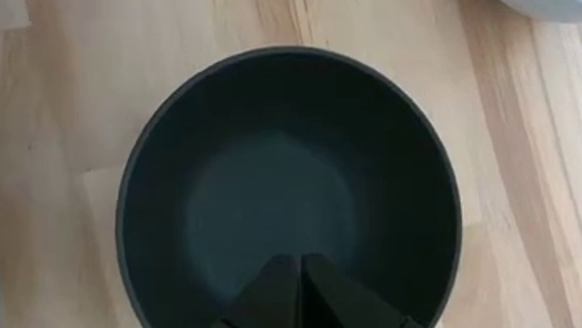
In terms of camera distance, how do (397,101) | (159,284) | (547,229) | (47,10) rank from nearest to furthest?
(159,284), (397,101), (47,10), (547,229)

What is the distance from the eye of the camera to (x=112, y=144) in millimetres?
266

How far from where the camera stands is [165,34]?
0.919ft

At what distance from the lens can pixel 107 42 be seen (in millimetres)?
270

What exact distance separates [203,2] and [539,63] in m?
0.224

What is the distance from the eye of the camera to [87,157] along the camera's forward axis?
0.261 meters

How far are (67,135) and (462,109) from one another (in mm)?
235

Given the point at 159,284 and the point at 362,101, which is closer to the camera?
the point at 159,284

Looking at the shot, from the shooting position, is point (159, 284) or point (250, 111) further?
point (250, 111)

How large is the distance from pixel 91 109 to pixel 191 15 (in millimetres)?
75

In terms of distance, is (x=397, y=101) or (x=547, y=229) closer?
(x=397, y=101)

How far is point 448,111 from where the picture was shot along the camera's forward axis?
13.04 inches

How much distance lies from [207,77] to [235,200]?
7.6 cm

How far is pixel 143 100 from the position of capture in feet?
0.896

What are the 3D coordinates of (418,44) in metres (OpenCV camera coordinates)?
(0.078, -0.074, 0.329)

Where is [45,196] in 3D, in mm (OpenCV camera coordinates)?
(-125, 16, 254)

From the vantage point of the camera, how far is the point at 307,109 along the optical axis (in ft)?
0.838

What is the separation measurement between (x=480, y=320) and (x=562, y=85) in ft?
0.545

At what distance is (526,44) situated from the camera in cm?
35.4

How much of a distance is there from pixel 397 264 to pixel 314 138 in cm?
7.5

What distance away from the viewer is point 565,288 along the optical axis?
1.137 feet

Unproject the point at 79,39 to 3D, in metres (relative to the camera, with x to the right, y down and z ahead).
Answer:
(-0.111, -0.065, 0.266)

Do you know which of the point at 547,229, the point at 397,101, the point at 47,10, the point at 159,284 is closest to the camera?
the point at 159,284
